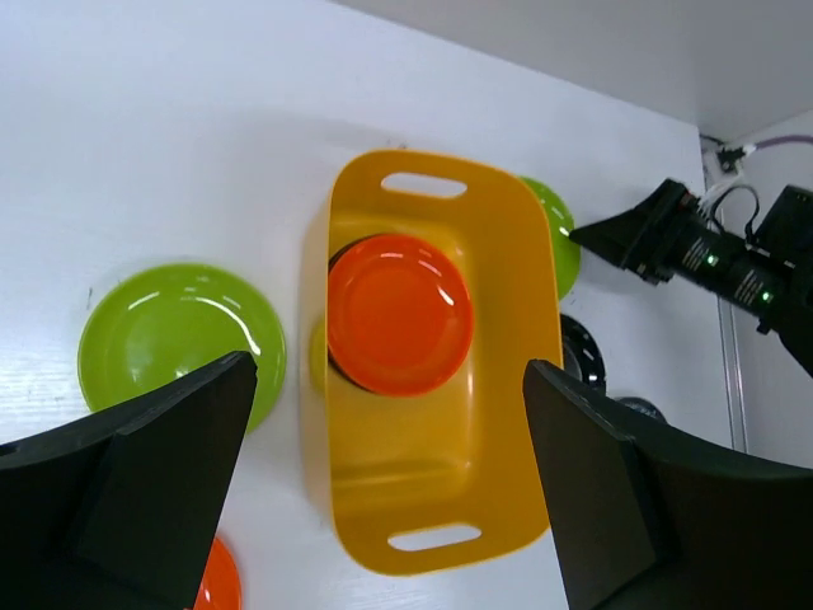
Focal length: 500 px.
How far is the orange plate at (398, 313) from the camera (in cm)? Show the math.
True size ≈ 14.9 cm
Edges: (400, 234), (400, 397)
Size in the image = 397 − 234 = 163 px
Depth = focal length × true size ÷ size in the image = 500 × 14.9 ÷ 163 = 45.7 cm
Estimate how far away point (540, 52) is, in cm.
59.6
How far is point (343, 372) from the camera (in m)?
0.442
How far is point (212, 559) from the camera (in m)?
0.381
